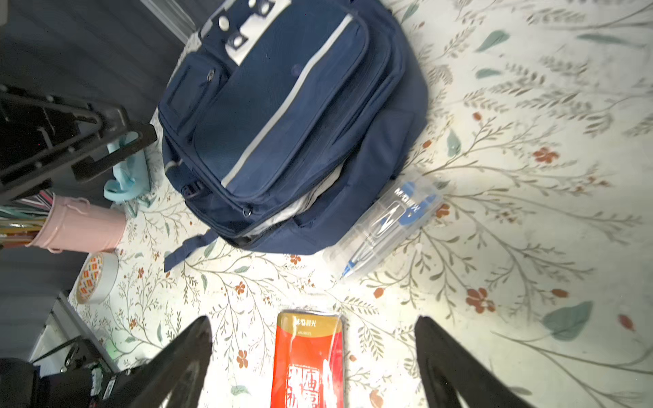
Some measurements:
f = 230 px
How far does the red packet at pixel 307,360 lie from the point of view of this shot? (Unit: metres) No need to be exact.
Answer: 0.22 m
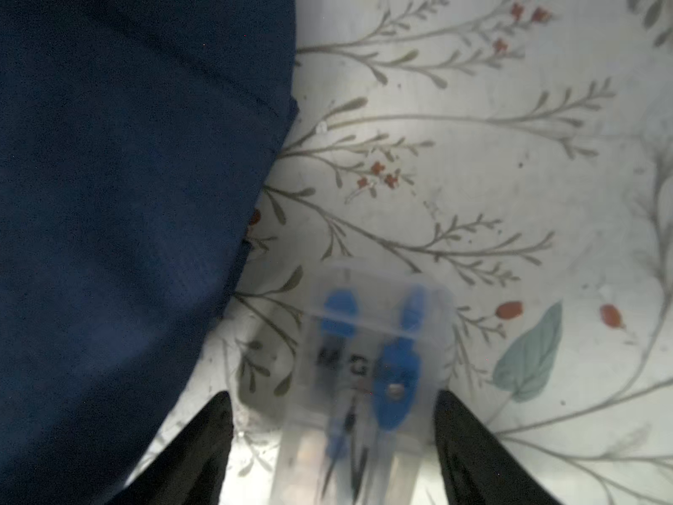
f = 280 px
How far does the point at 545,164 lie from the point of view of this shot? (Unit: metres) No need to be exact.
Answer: 0.09 m
